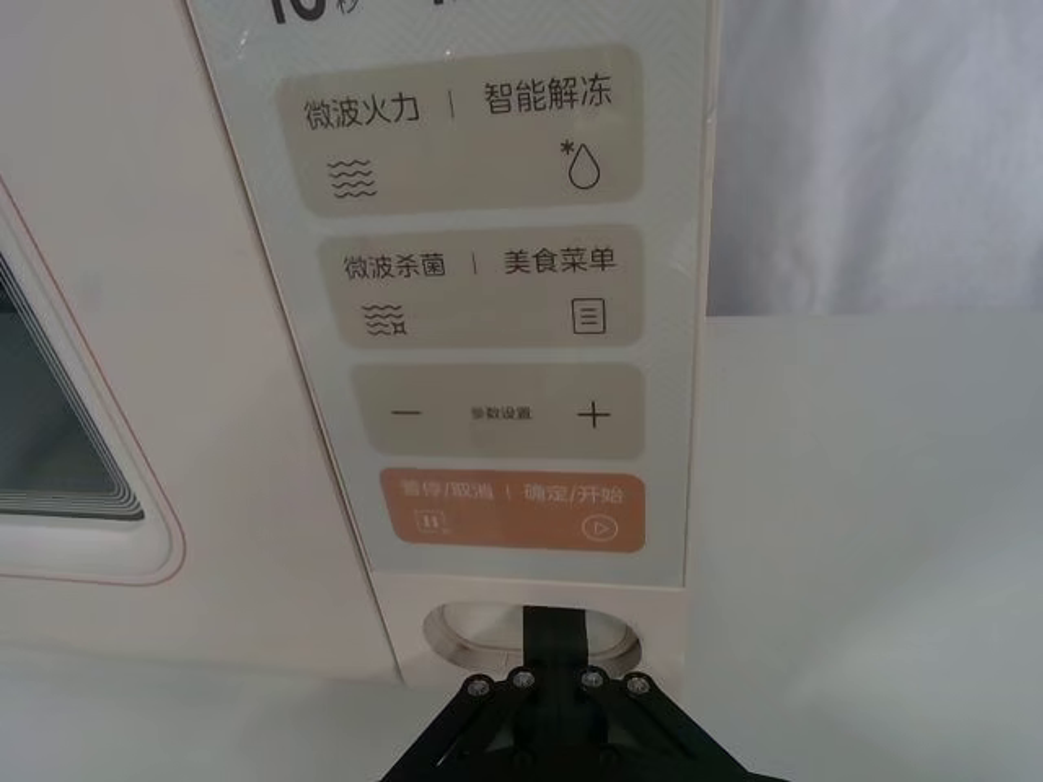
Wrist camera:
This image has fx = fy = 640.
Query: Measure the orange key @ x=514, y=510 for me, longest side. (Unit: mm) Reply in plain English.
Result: Lengthwise, the orange key @ x=514, y=510 comes in at around 59mm.
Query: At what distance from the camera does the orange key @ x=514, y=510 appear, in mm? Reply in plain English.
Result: The distance from the camera to the orange key @ x=514, y=510 is 144mm.
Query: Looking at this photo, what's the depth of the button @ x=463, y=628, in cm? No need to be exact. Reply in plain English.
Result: The button @ x=463, y=628 is at a depth of 17cm.
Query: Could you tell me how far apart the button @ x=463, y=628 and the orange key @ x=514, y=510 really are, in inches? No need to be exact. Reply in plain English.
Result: The vector from the button @ x=463, y=628 to the orange key @ x=514, y=510 has a length of 2in.
